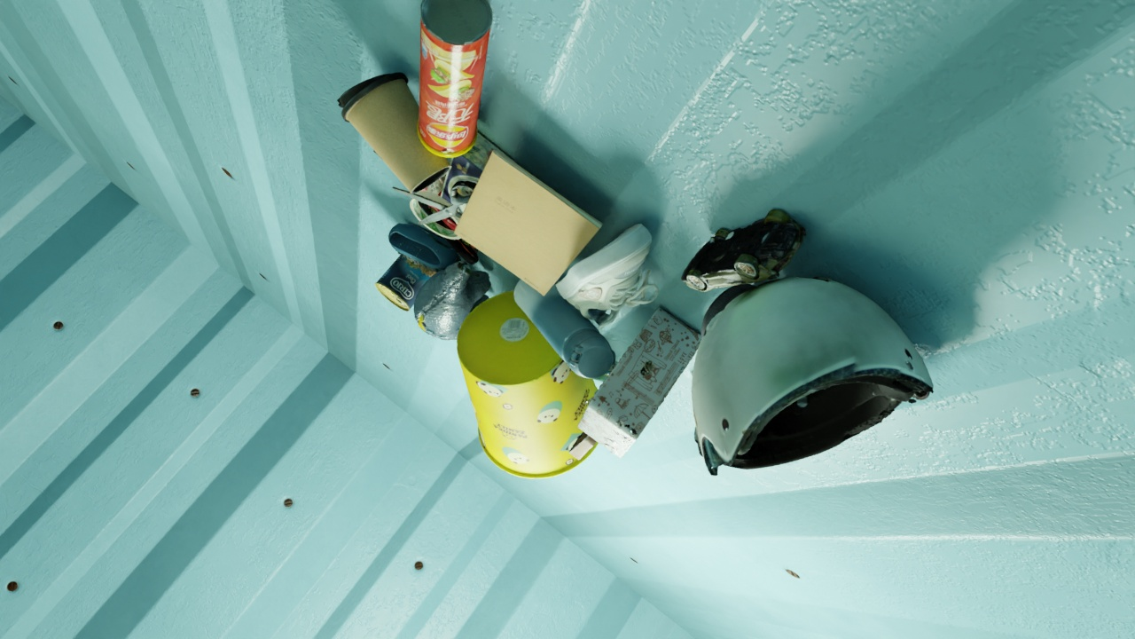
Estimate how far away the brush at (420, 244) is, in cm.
136.4
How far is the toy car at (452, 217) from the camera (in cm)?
117.2
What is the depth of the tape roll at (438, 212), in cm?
113.2
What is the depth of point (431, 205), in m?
1.207
